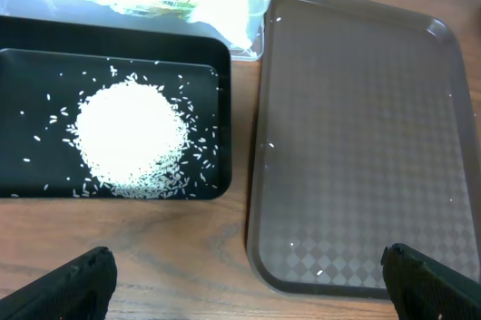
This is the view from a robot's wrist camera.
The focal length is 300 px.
The black tray @ 24,57 — how far ahead of the fingertips along the approach axis (millimeters)? No need to be exact. Leave out the unit.
Answer: 271
Where is the black tray @ 24,57 left-right relative to the gripper fingers, and how far (millimeters)? No need to be exact. Leave out the unit. Count right as positive.
Answer: -250
